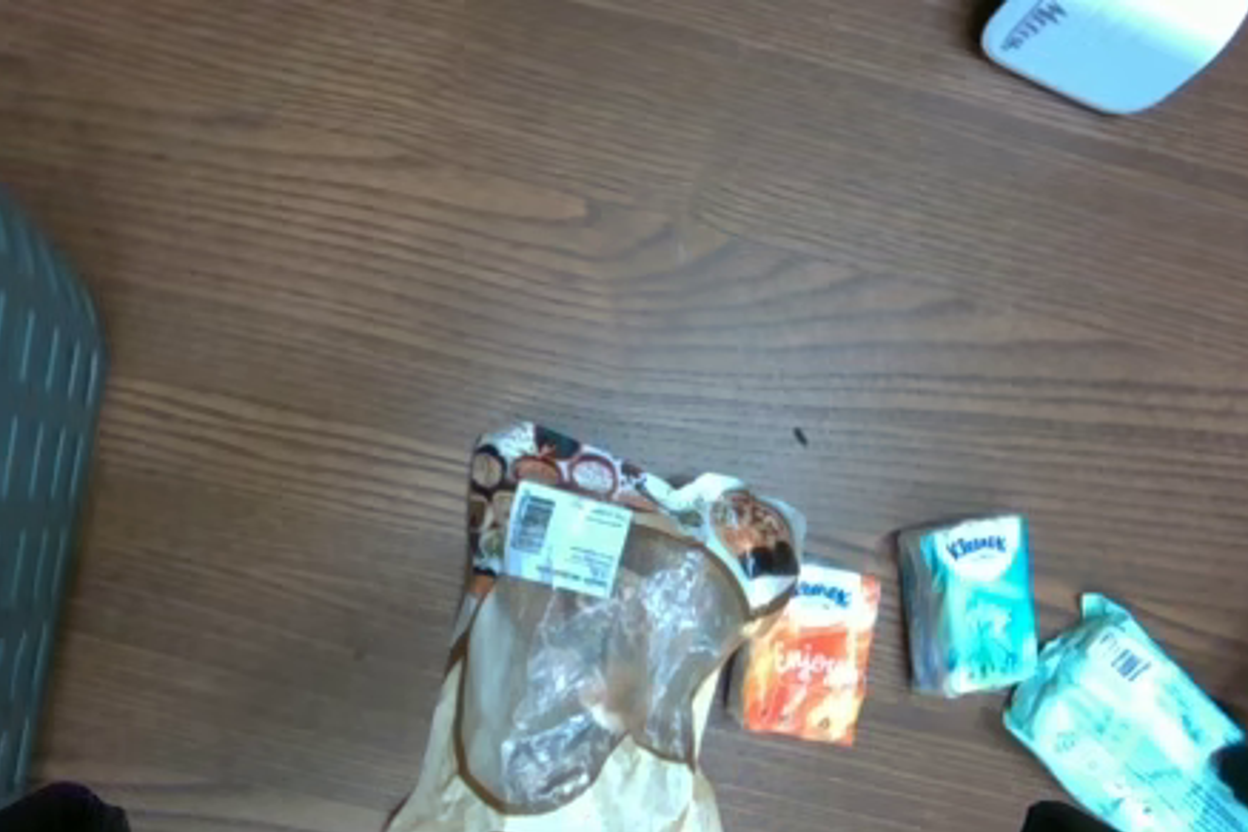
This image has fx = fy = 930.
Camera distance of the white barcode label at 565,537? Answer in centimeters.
I'd say 38 cm.
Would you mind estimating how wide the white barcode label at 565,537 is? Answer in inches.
2 in wide.
